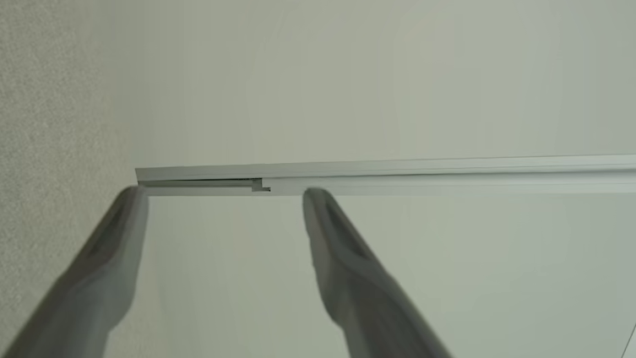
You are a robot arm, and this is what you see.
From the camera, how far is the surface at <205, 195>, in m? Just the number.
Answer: 0.757
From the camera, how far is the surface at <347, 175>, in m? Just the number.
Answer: 0.769
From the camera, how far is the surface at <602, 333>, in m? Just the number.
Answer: 0.954
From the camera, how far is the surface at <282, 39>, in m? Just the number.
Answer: 0.640
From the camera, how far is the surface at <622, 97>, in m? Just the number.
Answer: 0.759
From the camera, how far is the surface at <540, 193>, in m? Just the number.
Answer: 0.821
